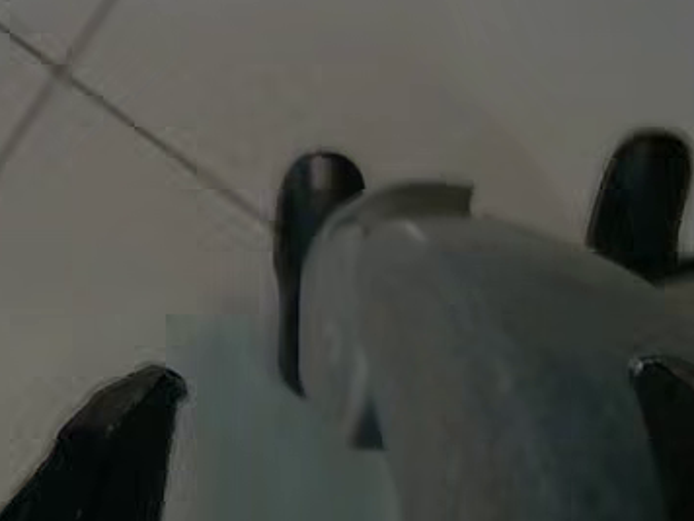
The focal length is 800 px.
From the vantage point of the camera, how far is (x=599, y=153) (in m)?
0.636

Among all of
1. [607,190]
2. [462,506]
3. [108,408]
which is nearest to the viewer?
[108,408]

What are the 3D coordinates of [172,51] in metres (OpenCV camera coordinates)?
(-0.127, -0.152, 0.583)

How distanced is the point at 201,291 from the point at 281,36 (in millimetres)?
200

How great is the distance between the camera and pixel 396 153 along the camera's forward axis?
61.6cm

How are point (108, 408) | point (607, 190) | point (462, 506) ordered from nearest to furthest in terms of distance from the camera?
point (108, 408), point (462, 506), point (607, 190)

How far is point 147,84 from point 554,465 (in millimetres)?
518

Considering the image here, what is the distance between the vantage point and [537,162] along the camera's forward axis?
0.630 m

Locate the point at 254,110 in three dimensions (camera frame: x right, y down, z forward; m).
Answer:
(-0.069, -0.112, 0.597)

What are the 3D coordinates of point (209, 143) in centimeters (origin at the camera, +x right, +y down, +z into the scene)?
(-10.2, -8.7, 59.6)

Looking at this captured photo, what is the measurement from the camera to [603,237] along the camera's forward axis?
1.860 ft

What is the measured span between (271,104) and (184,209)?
0.336 feet

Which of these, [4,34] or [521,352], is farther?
[4,34]

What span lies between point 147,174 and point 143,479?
52.2 cm

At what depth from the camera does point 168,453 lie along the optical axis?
0.356 ft

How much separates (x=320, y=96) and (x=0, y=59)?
0.757 ft

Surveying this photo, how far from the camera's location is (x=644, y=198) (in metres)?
0.570

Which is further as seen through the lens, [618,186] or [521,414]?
[618,186]

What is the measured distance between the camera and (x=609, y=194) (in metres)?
0.566

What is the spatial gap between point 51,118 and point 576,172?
400 millimetres

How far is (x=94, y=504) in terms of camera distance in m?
0.080

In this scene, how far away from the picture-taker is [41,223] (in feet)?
1.936

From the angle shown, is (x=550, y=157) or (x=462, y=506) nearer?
(x=462, y=506)
